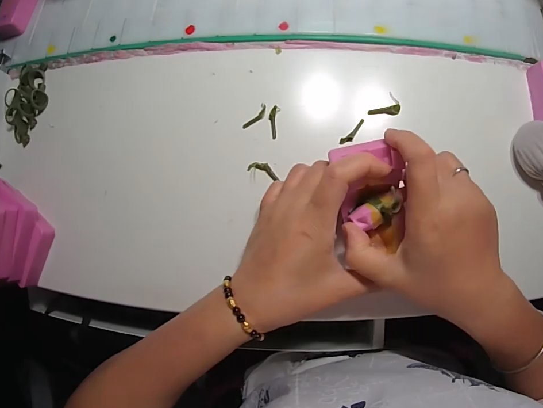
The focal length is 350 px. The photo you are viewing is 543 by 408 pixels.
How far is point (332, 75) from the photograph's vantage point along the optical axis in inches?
29.84

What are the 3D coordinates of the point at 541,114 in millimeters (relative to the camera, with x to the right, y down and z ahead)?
(272, -86, 272)

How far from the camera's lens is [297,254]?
0.778ft

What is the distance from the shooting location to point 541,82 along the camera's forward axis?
0.267 metres

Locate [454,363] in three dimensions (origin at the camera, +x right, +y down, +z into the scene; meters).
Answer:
(0.221, 0.208, 0.369)

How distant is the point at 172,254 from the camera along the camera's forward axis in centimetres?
32.7

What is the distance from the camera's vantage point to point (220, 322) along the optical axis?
0.783ft

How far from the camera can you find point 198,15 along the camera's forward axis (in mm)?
321

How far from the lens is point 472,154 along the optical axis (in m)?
0.928

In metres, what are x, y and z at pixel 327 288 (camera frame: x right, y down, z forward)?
(0.038, 0.060, 0.243)

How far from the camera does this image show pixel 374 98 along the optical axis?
2.590 ft

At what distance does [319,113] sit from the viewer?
2.536ft
